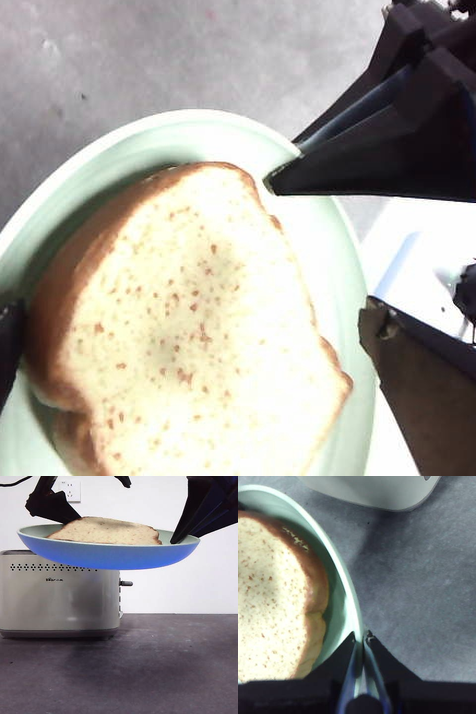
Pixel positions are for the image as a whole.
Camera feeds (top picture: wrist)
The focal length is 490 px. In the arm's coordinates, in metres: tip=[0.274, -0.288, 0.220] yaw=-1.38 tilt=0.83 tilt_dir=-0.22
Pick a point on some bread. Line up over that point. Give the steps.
Bread: pixel (183, 329)
Going straight down, the gripper lands at: (195, 314)
Gap right in the image ≈ -0.007 m
Gap up in the image ≈ -0.005 m
Image right, in the arm's axes = (cos(yaw), sin(yaw)) = (cos(-1.38), sin(-1.38)) = (0.190, -0.982)
Image up, in the arm's axes = (-sin(yaw), cos(yaw)) = (0.982, 0.190)
Move = gap right × image right + gap up × image up = -0.007 × (0.190, -0.982) + (-0.005) × (0.982, 0.190) = (-0.006, 0.006) m
New position = tip + move = (0.274, -0.288) + (-0.006, 0.006) = (0.268, -0.282) m
Length of the move = √((-0.006)² + 0.006²) = 0.008 m
Lined up before moving (within 0.02 m)? 0.008 < 0.02, so yes
